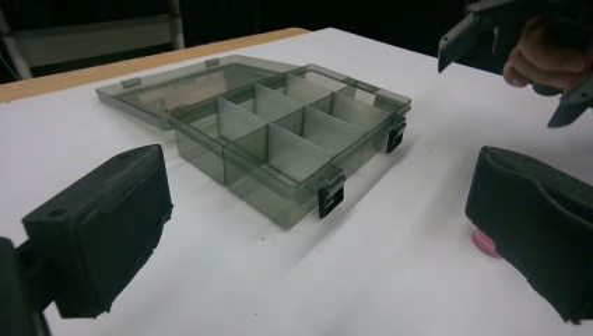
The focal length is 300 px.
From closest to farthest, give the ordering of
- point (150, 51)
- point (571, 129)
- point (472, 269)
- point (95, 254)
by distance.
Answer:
1. point (95, 254)
2. point (472, 269)
3. point (571, 129)
4. point (150, 51)

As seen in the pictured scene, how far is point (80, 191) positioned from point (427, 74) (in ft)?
1.807

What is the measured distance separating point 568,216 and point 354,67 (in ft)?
1.556

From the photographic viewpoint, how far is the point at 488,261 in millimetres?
204

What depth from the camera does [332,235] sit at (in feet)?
0.683

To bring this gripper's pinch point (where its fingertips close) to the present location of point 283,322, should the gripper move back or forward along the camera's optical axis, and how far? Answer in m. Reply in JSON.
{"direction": "forward", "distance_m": 0.045}

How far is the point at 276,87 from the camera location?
1.058ft

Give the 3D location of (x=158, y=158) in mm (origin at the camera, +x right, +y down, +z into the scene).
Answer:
(-36, -2, 81)

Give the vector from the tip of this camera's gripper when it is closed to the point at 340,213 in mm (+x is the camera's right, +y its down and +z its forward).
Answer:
(23, 28, 114)

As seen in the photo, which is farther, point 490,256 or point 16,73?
point 16,73

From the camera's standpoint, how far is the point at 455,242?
0.703 feet

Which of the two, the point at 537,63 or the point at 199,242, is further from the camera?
the point at 537,63

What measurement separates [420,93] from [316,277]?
360mm

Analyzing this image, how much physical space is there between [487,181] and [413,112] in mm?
334

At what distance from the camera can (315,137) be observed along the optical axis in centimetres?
27.4

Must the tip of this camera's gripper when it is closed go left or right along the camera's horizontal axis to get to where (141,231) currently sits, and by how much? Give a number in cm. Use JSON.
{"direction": "left", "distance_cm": 4.8}

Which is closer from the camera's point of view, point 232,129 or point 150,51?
point 232,129

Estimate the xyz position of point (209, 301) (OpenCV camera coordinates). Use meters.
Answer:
(-0.046, 0.072, 0.162)

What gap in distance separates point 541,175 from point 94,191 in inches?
3.87

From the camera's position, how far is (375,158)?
292 mm

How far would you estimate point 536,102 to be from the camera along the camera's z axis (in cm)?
46.2

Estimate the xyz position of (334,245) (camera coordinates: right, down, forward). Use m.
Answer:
(0.027, 0.052, 0.202)

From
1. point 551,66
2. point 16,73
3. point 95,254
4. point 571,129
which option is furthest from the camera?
point 16,73

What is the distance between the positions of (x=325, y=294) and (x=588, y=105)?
0.179 meters

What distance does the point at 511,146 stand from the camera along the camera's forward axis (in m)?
0.342

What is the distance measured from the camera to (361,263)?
19.2cm

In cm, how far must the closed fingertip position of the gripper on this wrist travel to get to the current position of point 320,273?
9.2
